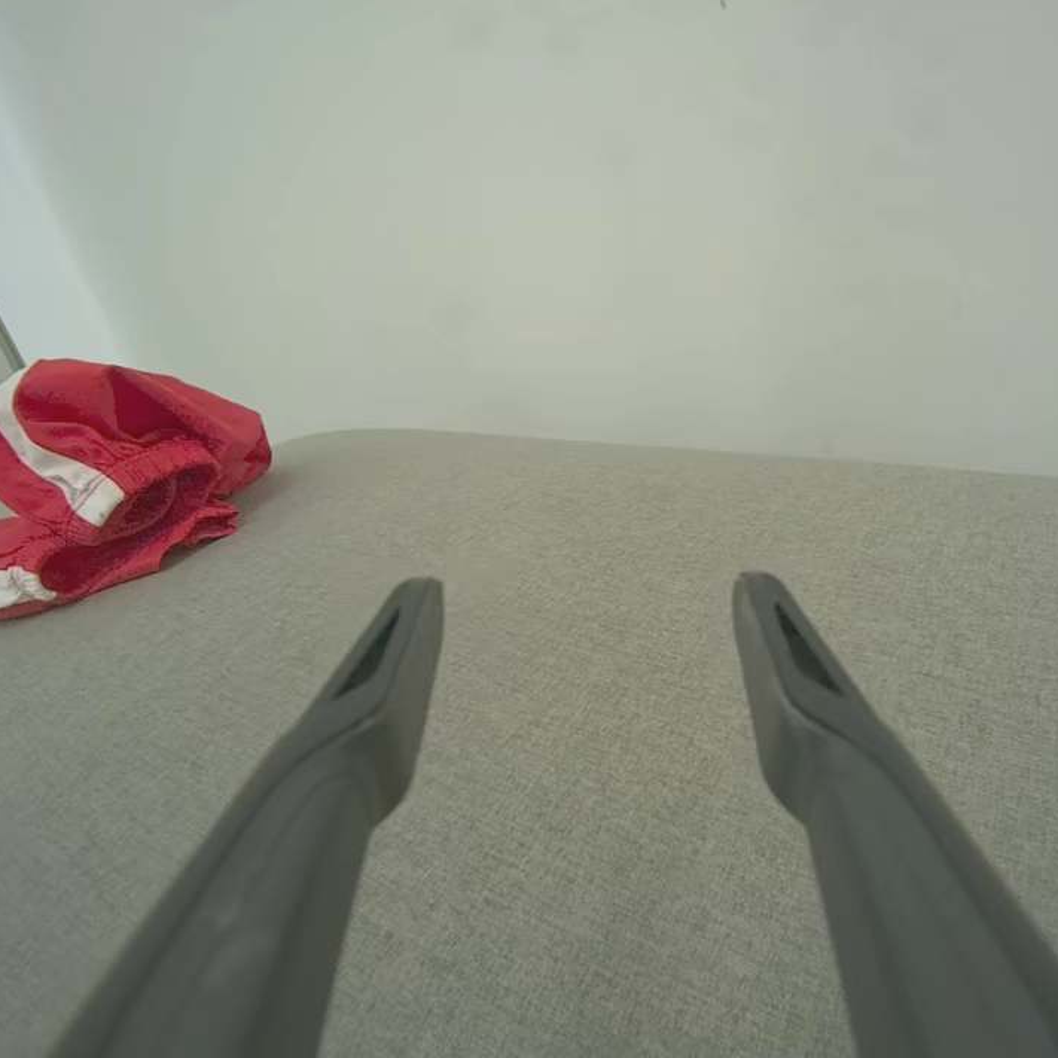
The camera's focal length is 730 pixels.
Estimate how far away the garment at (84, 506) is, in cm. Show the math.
Actual span ≈ 12.3 cm
Opposite edges: (33, 364), (113, 584)
Span in pixels = √((113 − 33)² + (584 − 364)²) = 234 px
Distance = focal length × actual span ÷ span in pixels = 730 × 12.3 ÷ 234 = 38.4 cm
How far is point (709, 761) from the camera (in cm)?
21.7
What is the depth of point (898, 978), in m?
0.06
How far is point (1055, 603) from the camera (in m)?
0.25
